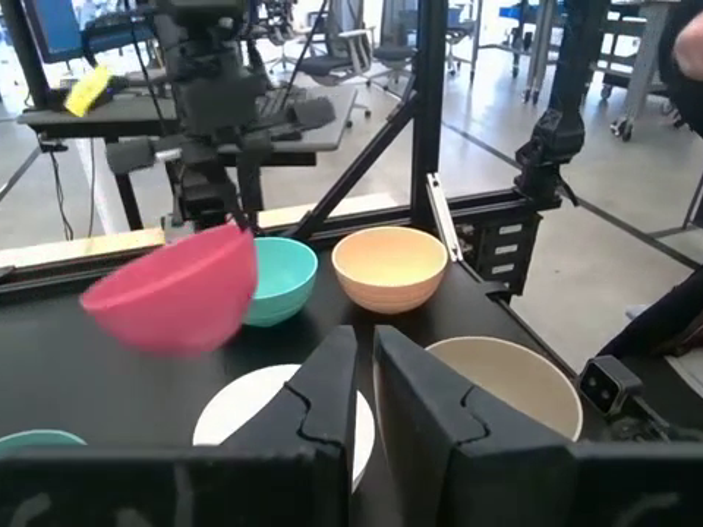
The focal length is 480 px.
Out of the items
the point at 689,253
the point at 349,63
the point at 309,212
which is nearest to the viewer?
the point at 309,212

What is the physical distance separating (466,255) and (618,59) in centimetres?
418.6

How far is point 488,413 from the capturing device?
6.7cm

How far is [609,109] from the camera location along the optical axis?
187.32 inches

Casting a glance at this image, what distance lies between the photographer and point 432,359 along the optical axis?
8.7cm

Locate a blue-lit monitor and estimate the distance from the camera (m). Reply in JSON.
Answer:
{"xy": [54, 22], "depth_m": 0.988}

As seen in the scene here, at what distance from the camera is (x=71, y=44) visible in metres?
1.038

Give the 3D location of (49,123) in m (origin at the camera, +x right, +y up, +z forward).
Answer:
(-0.727, 0.336, 1.088)

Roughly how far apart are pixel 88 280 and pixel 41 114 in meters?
0.677

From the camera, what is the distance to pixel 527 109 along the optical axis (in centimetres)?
468.7

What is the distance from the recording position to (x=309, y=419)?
0.064 metres

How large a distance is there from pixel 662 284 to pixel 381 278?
6.904ft

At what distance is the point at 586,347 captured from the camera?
6.205 ft

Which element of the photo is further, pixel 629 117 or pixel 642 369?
pixel 629 117

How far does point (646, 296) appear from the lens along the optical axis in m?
2.183

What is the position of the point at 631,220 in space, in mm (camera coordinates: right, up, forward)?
(1603, 248, 2811)

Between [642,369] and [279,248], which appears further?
[279,248]

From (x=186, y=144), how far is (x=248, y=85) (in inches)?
2.74
